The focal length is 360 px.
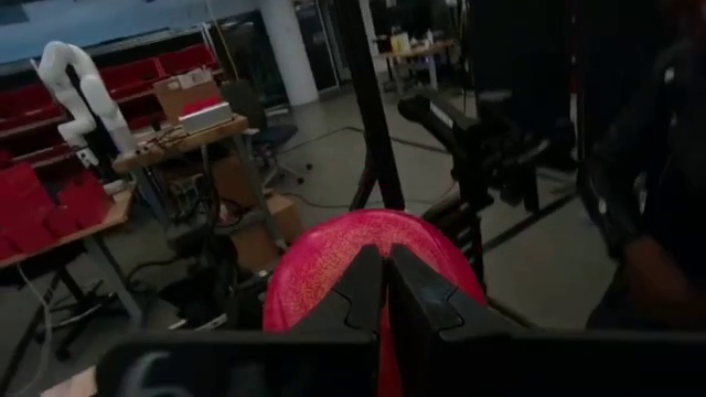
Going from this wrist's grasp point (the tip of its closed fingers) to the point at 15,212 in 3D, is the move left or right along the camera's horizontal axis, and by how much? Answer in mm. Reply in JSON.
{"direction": "left", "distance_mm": 1731}

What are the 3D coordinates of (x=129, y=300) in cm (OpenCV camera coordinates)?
(-156.8, 68.2, 245.4)

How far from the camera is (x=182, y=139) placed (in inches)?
86.63

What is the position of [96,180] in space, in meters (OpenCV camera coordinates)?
(-1.539, -0.130, 2.099)

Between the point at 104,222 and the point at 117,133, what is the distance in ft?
1.745

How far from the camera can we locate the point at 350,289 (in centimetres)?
7.4

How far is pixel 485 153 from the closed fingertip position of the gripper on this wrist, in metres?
0.718

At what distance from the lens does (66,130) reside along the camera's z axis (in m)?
2.060

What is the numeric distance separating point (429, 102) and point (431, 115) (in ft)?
0.116

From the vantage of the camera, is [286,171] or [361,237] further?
[286,171]

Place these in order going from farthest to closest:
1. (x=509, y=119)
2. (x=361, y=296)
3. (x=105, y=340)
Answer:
(x=105, y=340), (x=509, y=119), (x=361, y=296)

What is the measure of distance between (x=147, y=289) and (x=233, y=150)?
4.325 feet

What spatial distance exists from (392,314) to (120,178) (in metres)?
2.732

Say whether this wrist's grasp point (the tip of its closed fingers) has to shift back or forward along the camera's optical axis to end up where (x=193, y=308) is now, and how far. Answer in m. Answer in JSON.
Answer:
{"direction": "forward", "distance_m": 0.348}

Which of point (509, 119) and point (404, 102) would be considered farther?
point (404, 102)

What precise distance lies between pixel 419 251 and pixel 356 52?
594 millimetres

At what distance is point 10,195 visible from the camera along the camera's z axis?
1768mm

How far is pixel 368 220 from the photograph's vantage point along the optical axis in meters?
0.119

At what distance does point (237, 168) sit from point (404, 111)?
188.9cm

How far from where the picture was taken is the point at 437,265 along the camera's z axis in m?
0.108

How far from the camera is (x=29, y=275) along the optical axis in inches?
82.33

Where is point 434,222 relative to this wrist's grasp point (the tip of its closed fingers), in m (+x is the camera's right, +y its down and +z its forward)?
(0.188, 0.032, 0.797)

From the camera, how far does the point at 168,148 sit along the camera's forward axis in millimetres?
2160

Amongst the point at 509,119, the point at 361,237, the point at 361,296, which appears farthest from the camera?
the point at 509,119

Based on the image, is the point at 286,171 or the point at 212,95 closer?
the point at 212,95

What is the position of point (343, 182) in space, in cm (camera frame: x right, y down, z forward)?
(-12.8, -20.8, 379.0)

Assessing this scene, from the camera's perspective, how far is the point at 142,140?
2398 mm
